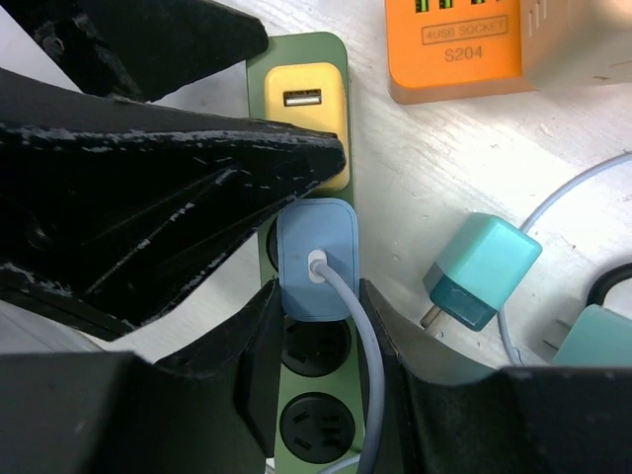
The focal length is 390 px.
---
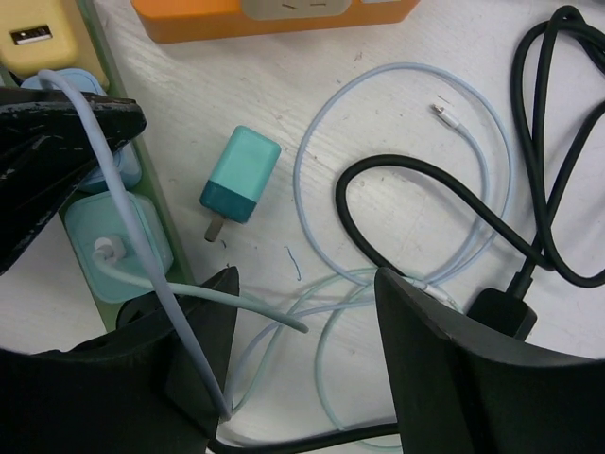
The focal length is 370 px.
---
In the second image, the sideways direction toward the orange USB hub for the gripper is left.
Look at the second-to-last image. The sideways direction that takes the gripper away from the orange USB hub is left.
